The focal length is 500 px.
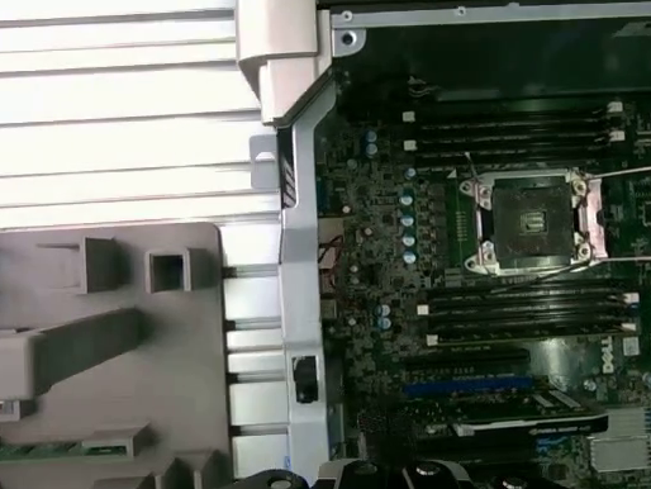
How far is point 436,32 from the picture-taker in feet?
0.733

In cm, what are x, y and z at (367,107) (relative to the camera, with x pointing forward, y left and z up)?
(36.2, -3.1, 10.0)

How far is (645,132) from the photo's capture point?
0.354 metres

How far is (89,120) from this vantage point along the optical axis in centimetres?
39.3

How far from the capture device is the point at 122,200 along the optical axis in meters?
0.391

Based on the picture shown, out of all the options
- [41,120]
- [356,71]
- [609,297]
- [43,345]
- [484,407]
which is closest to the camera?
[43,345]

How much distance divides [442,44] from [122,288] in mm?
283

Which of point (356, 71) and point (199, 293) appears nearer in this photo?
point (356, 71)

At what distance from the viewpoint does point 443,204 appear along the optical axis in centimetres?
35.3

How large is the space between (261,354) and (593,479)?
0.260 metres

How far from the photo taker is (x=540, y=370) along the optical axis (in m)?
0.355

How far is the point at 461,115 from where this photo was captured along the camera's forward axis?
357 millimetres

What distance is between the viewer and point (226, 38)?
390 mm

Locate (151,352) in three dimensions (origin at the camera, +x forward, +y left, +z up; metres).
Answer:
(0.381, 0.129, -0.080)

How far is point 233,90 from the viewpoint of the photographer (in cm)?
38.8

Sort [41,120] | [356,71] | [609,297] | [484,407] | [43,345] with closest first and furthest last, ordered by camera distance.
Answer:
[43,345] → [356,71] → [484,407] → [609,297] → [41,120]

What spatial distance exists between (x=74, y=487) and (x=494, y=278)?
13.58 inches

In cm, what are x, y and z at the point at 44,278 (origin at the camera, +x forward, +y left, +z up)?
(38.5, 20.9, -2.5)

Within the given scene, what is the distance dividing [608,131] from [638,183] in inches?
1.85

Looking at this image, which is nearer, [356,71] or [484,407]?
[356,71]

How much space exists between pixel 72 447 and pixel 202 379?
100mm

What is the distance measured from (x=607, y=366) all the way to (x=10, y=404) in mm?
431
